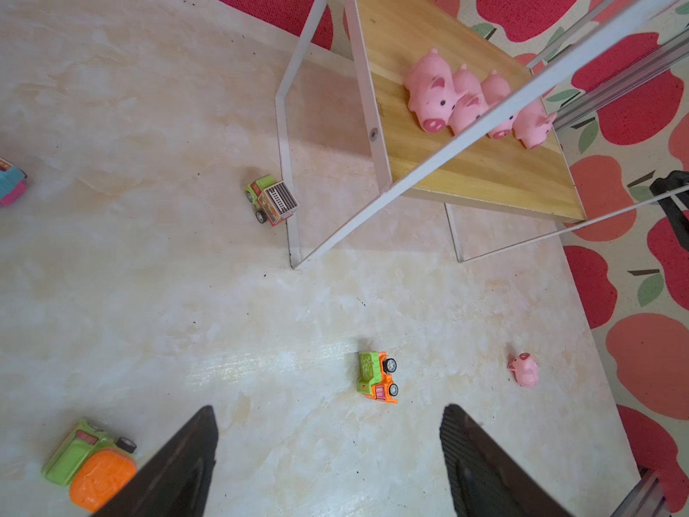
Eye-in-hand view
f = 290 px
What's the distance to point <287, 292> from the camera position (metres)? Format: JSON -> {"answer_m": 0.292}
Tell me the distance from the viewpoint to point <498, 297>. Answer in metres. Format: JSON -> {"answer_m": 0.493}
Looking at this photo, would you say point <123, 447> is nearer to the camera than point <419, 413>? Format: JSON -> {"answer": true}
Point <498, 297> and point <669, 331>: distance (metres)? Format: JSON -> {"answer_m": 0.403}
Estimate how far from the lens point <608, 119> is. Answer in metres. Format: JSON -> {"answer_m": 0.674}
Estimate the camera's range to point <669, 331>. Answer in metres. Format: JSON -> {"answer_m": 0.601}
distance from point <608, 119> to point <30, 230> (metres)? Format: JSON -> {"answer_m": 0.988}
